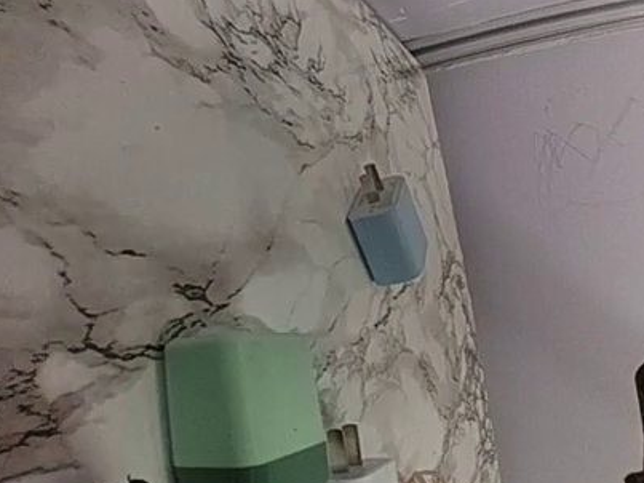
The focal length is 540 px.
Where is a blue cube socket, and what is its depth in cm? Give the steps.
Location: (382, 216)
Opposite edges: (366, 171), (405, 281)
Apparent size = √((405 - 366)² + (281 - 171)²) = 117 px
Physical size ≈ 6.2 cm
Depth = focal length × physical size / apparent size = 540 × 6.2 / 117 = 28.6 cm
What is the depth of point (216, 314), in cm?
15.4
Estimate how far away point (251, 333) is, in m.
0.129
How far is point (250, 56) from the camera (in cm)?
20.1
